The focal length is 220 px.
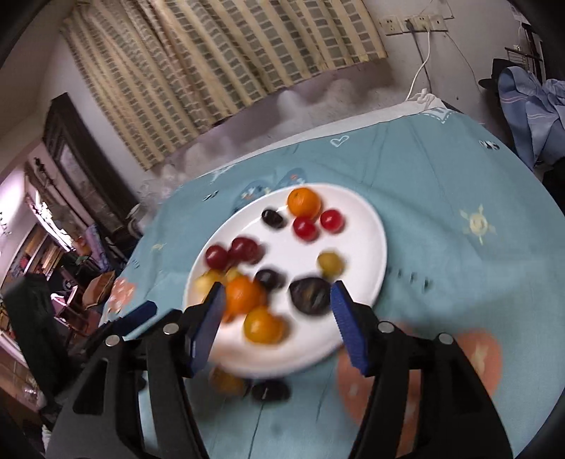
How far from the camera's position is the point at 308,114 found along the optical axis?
90.0 cm

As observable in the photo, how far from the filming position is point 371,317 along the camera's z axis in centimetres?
8.4

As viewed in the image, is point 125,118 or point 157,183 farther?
point 157,183

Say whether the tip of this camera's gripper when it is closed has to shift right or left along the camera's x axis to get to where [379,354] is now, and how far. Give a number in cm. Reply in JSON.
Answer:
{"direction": "right", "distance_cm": 3.6}

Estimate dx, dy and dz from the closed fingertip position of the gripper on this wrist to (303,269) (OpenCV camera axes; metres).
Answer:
(0.027, 0.008, 0.115)

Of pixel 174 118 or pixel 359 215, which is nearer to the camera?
pixel 359 215

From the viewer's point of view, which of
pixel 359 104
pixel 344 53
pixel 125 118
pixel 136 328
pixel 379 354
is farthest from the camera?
pixel 125 118

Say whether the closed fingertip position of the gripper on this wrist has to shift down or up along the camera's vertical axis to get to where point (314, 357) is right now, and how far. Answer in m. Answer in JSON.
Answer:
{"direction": "down", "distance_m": 0.059}

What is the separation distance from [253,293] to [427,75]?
42.16 inches

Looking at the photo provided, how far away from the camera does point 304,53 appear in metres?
0.64

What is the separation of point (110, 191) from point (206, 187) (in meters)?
1.18

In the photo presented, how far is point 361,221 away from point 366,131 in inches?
10.63

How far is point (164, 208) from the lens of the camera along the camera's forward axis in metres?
0.64

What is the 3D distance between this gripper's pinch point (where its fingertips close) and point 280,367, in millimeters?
75

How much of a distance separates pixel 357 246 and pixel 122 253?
2.14 m

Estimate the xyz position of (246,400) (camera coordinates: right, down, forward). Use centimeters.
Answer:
(-3.2, 16.7, 16.3)

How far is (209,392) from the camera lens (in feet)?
0.60

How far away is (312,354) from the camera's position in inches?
5.78

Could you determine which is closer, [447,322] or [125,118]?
[447,322]

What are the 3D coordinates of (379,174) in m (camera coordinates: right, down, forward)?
(0.147, -0.082, 0.287)

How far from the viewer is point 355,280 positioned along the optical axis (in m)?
0.20

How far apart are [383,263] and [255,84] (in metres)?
0.85

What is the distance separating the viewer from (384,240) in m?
0.18

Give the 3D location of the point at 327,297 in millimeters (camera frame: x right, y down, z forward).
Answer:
(42, 59, 183)

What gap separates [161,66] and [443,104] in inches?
41.83

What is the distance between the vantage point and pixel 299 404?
14.2 centimetres

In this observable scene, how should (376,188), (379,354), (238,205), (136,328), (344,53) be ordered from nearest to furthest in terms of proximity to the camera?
(379,354)
(136,328)
(376,188)
(238,205)
(344,53)
